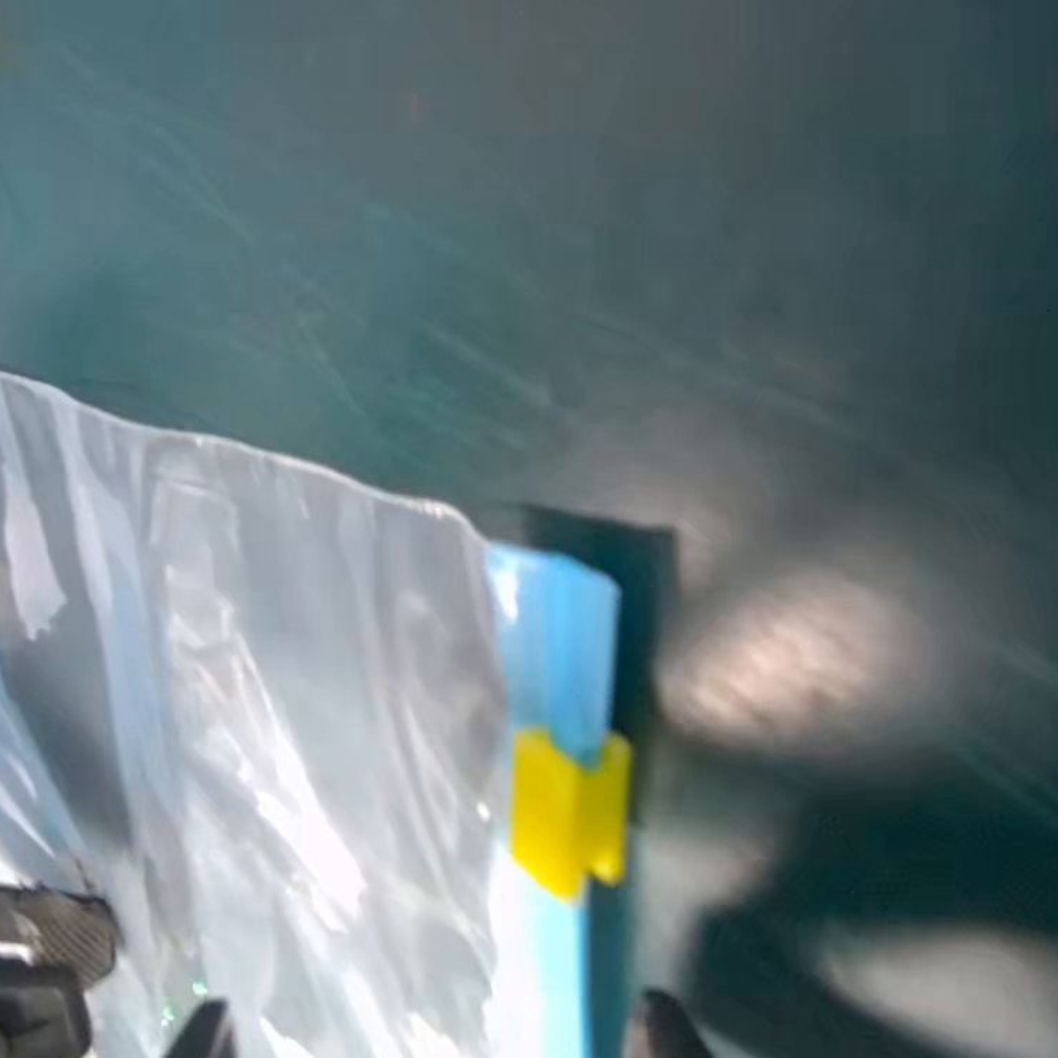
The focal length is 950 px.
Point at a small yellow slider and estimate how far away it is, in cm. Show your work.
Pixel: (569, 806)
Endpoints: (510, 812), (625, 820)
Size in pixels = sqrt((625 - 510)^2 + (820 - 812)^2) = 115 px
Physical size: about 1.2 cm
Distance from the camera = focal length * physical size / size in pixels = 950 * 1.2 / 115 = 9.9 cm
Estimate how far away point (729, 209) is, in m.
0.068
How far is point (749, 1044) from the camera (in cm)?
9.3
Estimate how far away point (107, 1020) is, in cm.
21.5
